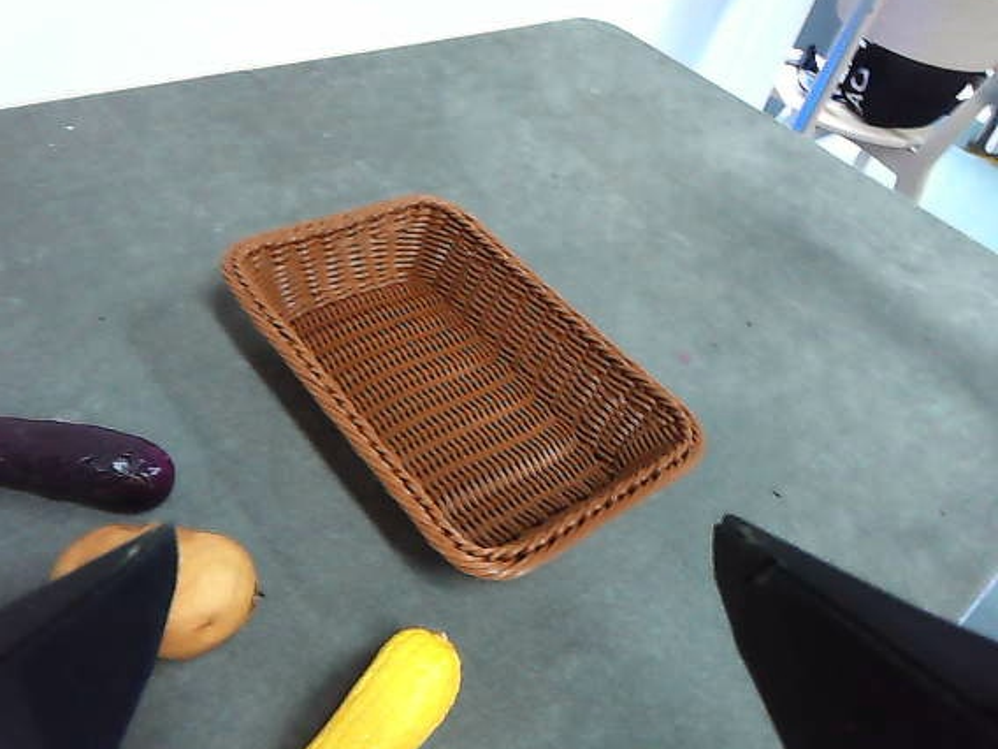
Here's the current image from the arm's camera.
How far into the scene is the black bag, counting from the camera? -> About 1.891 metres from the camera.
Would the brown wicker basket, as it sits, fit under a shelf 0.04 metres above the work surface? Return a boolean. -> false
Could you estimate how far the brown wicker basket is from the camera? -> It's roughly 0.545 metres from the lens.
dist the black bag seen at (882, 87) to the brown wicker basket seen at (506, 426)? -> 1.820 metres or so.
